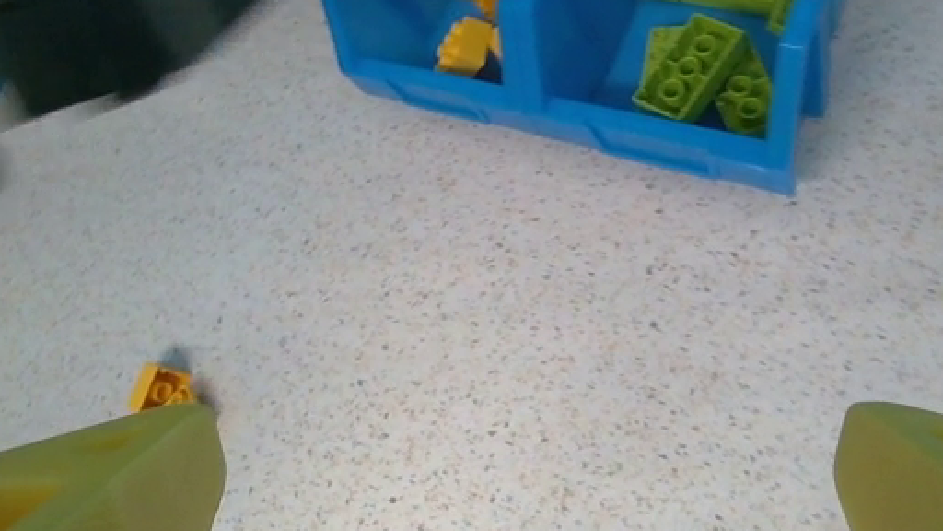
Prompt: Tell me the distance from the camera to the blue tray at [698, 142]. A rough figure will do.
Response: Roughly 15 in.

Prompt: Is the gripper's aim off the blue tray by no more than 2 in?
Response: no

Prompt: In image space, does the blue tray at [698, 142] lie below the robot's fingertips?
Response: No.

